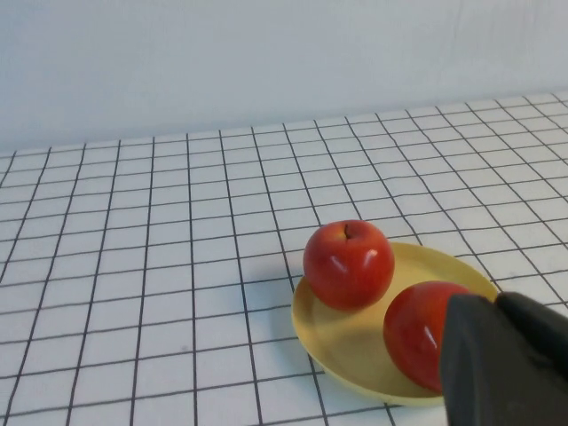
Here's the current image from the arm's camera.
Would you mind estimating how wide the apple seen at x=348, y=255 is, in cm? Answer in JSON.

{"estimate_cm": 7.5}

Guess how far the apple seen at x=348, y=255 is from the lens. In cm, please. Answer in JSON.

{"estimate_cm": 43.7}

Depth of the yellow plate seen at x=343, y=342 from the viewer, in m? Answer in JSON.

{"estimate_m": 0.448}

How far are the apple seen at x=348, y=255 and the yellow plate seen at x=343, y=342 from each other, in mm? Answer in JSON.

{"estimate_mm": 74}

